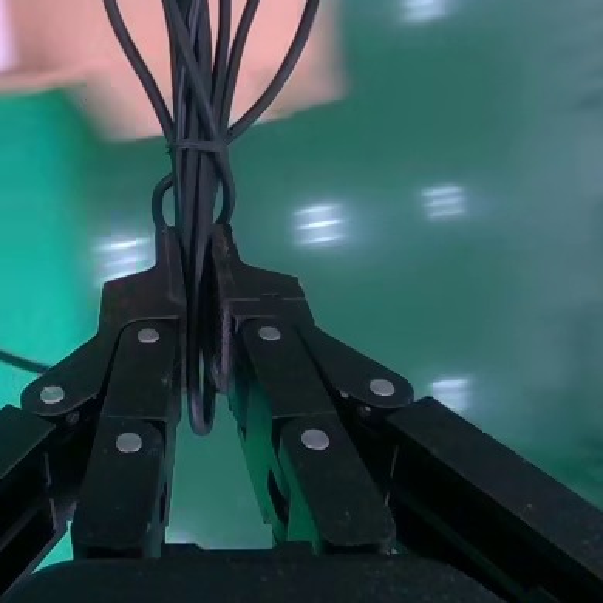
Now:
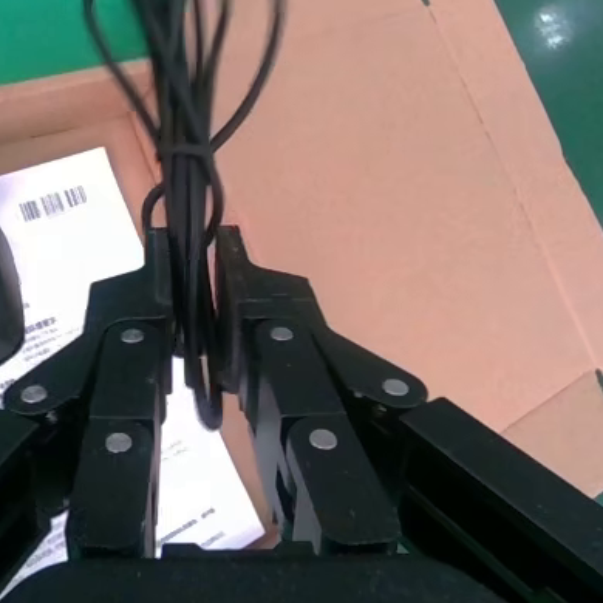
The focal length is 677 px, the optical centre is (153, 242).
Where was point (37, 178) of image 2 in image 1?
out of view
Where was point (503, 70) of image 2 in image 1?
out of view
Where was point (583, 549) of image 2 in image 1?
on the gripper
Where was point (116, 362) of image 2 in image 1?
on the gripper
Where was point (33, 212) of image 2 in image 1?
out of view
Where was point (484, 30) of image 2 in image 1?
out of view
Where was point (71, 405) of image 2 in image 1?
on the gripper
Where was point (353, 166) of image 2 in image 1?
out of view
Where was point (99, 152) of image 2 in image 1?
out of view
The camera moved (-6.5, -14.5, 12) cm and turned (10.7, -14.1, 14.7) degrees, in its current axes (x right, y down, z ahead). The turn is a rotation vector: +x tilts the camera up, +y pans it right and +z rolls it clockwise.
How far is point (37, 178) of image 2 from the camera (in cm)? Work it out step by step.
In image 1: out of view, so can't triangulate
Depth ≈ 33.8 cm
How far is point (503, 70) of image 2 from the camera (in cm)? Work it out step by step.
In image 1: out of view, so can't triangulate
Depth ≈ 40.6 cm
